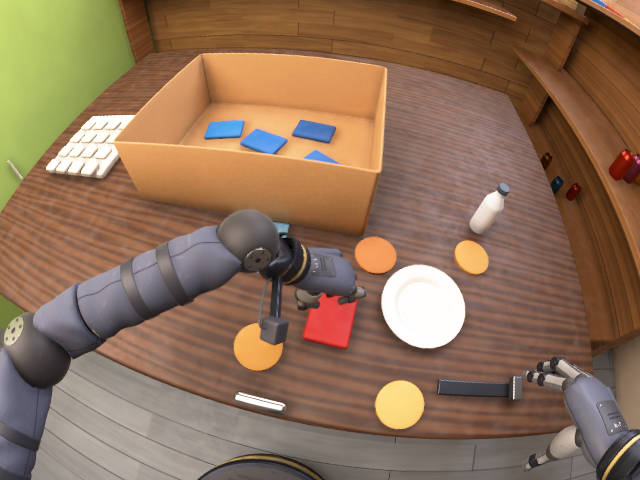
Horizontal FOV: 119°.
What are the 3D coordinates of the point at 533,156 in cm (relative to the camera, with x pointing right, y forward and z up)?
(78.2, 90.7, 30.6)

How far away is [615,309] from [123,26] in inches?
121.03

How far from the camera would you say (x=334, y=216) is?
629mm

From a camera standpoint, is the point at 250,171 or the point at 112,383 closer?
the point at 250,171

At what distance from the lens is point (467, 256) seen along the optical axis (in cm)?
64.6

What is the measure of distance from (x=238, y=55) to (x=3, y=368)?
0.93m

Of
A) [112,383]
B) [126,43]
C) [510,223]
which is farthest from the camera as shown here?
[126,43]

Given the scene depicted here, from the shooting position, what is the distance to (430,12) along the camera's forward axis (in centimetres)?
136.5

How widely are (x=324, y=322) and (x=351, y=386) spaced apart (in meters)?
0.13

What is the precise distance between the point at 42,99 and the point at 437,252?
1.90 m

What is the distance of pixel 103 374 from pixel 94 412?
7.60 inches

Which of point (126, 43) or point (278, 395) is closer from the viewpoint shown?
point (278, 395)

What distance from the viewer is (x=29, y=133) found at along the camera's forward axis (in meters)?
0.99

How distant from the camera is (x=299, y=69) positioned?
31.90 inches

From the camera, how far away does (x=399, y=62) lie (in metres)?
1.70

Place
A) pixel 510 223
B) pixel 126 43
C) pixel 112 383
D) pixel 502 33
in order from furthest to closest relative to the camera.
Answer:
pixel 126 43 > pixel 502 33 > pixel 112 383 > pixel 510 223

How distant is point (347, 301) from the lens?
49.8 cm

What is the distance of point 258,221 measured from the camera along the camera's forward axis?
322 millimetres

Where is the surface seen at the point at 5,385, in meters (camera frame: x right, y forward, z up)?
(-0.329, 0.172, -0.152)

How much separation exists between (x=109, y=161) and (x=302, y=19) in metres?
1.48

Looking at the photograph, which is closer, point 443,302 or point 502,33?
point 443,302

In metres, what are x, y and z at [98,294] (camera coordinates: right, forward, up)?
(-0.235, 0.264, -0.058)

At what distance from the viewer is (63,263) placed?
0.59 m
